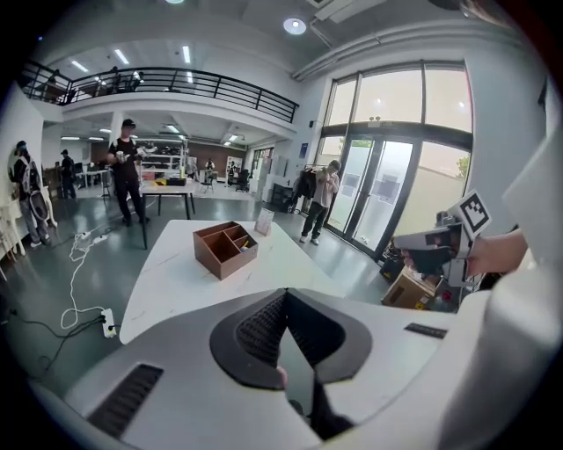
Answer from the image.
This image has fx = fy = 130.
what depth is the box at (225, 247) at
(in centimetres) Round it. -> Around 49 cm
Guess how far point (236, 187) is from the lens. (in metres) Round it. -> Around 5.69 m
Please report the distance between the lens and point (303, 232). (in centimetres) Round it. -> Around 245 cm
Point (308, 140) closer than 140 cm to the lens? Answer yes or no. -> No
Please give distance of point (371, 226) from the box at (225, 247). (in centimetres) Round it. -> Around 282 cm
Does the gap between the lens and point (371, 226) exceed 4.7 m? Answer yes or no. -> No
